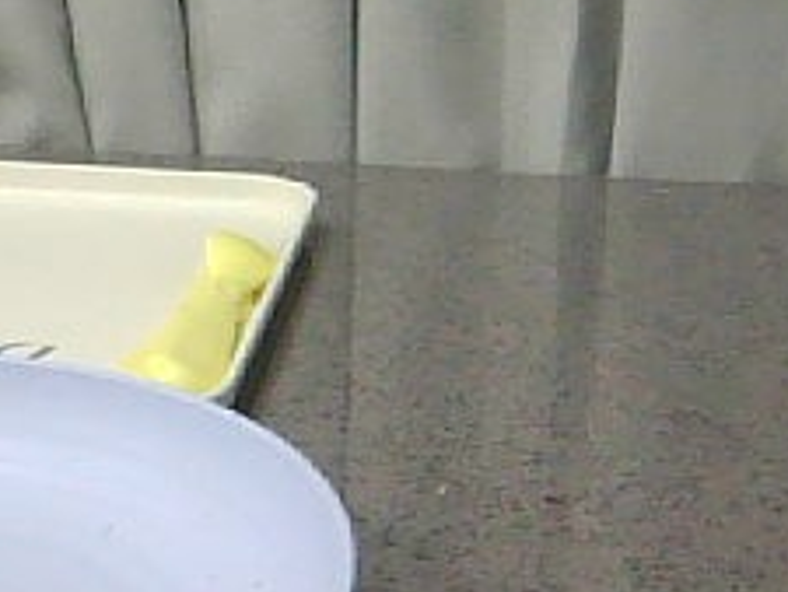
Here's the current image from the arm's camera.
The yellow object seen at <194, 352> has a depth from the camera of 18.8 inches.
